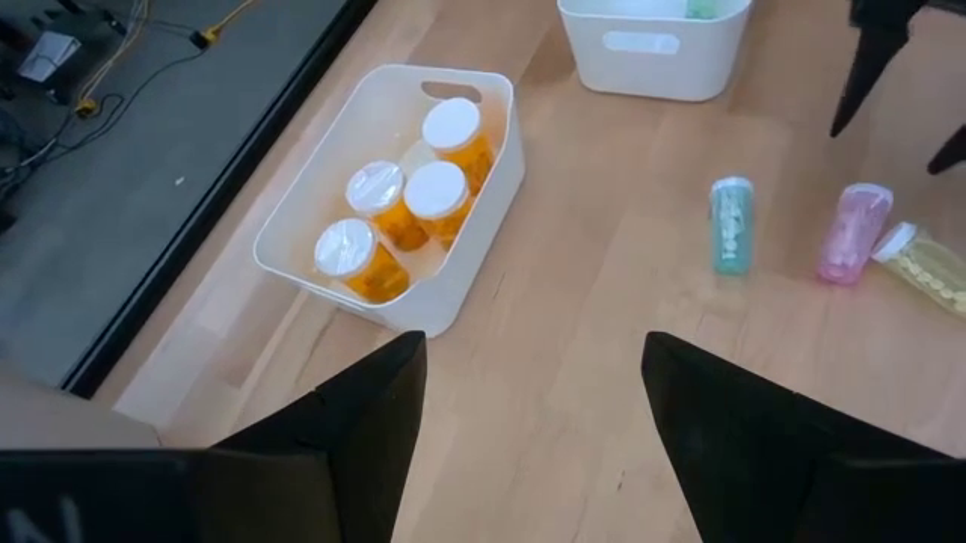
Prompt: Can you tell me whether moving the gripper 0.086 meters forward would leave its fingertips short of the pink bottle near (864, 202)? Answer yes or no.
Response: Yes.

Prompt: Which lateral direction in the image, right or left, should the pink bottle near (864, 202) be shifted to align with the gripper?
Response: Left.

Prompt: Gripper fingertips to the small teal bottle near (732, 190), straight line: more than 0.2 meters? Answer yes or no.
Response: Yes.

